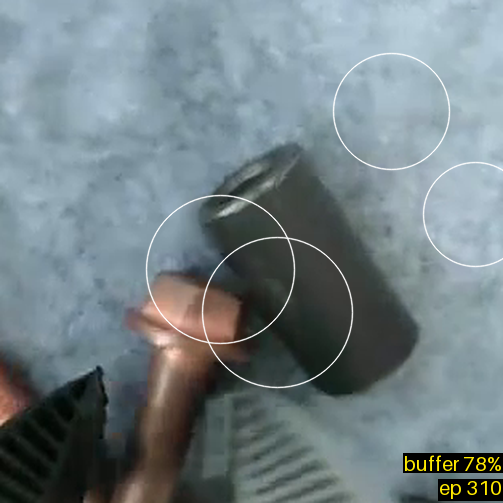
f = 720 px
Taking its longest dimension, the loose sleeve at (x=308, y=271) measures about 36 mm.
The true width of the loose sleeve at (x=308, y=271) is 17 mm.
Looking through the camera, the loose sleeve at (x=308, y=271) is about 98 mm away.
